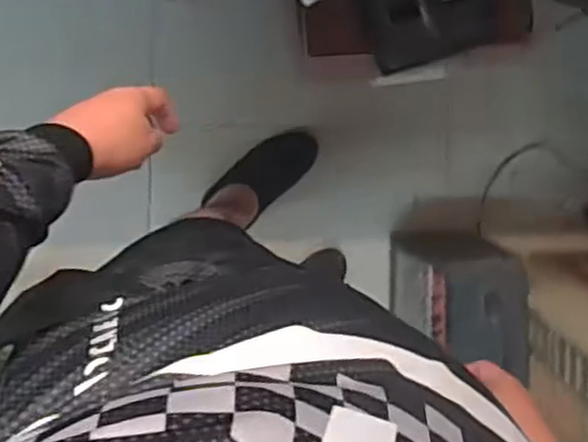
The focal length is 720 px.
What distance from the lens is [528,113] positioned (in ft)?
4.755

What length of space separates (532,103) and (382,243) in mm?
428

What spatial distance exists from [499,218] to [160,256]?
0.986 meters

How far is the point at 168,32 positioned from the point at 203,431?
1.294 m

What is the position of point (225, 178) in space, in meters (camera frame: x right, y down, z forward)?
(-0.130, -0.089, 1.429)

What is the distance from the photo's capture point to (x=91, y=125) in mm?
603

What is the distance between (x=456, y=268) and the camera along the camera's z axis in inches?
50.77

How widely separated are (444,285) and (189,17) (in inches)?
28.27

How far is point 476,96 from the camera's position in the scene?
1.439 meters

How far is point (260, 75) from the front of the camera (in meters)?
1.480

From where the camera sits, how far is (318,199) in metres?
1.528

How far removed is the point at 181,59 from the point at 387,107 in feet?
1.424

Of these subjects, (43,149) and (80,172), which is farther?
(80,172)

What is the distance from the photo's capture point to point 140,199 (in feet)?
4.886

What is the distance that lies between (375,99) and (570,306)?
0.552m

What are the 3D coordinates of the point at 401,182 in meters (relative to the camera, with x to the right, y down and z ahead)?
(0.227, -0.084, 1.497)

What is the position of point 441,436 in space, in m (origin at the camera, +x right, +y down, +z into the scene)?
(0.065, 0.091, 0.327)

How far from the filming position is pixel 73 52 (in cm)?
143.2

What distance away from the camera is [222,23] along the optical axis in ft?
4.694
